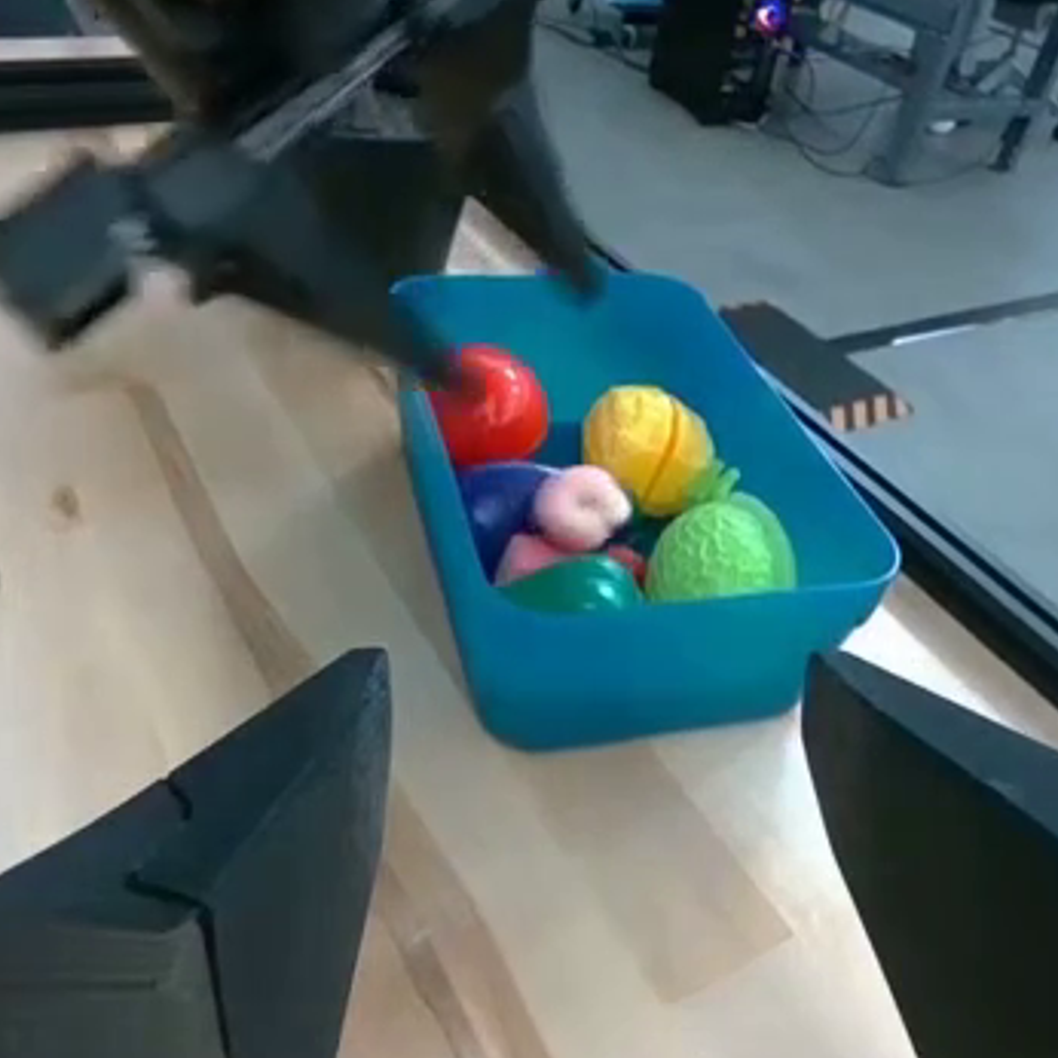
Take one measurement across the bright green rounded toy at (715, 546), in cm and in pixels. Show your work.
True span ≈ 4.3 cm
Edge pixels: (654, 554), (787, 538)
Apparent span = √((787 − 654)² + (554 − 538)²) = 134 px
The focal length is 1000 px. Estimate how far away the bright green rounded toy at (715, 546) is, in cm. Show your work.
Depth = focal length × true span / apparent span = 1000 × 4.3 / 134 = 32.1 cm
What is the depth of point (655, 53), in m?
3.455
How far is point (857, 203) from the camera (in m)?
2.932
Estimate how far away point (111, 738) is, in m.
0.284
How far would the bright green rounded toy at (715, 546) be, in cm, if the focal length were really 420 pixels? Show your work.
Depth = focal length × true span / apparent span = 420 × 4.3 / 134 = 13.5 cm
